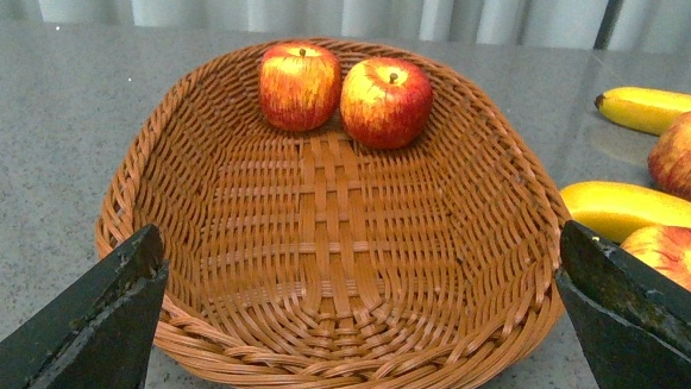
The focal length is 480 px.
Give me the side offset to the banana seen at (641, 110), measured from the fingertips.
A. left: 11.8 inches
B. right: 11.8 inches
B. right: 11.8 inches
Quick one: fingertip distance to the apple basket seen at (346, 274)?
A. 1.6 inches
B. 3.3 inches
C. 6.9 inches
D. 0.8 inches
C. 6.9 inches
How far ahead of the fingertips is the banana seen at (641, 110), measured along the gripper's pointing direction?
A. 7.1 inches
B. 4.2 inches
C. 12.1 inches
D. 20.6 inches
C. 12.1 inches
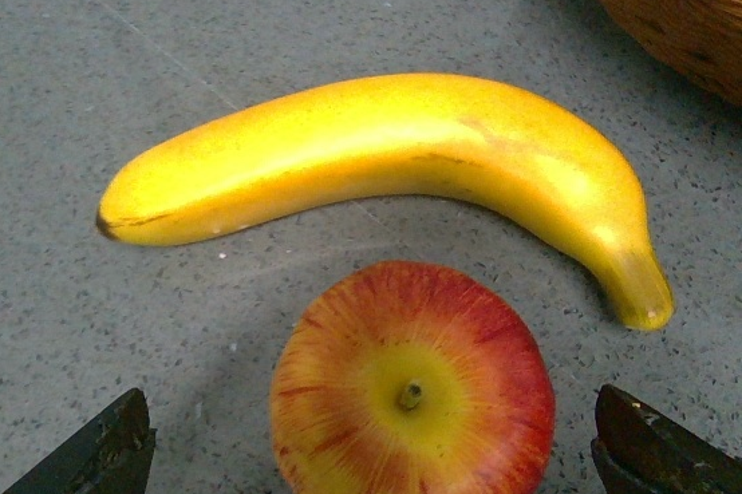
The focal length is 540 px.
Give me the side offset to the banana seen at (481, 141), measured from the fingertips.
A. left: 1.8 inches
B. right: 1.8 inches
B. right: 1.8 inches
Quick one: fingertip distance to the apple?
0.6 inches
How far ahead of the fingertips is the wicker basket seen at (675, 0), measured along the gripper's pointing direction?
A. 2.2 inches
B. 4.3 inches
B. 4.3 inches
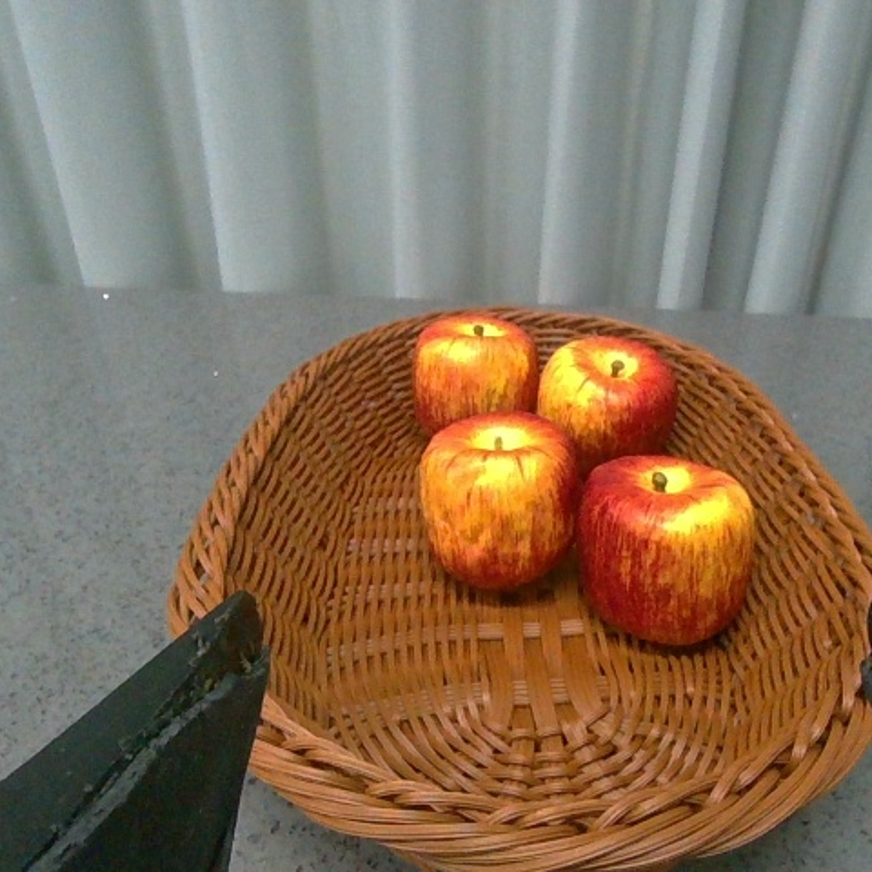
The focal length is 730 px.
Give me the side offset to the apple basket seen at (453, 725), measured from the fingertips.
left: 0.8 inches
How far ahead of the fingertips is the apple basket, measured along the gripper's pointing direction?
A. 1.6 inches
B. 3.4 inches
B. 3.4 inches
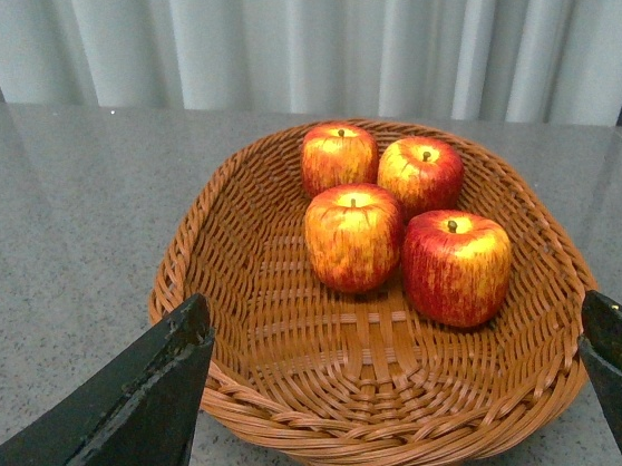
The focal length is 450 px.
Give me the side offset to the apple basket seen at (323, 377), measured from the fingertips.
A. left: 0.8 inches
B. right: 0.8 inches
A. left: 0.8 inches
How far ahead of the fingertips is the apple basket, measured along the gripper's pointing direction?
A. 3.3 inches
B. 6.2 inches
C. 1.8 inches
A. 3.3 inches
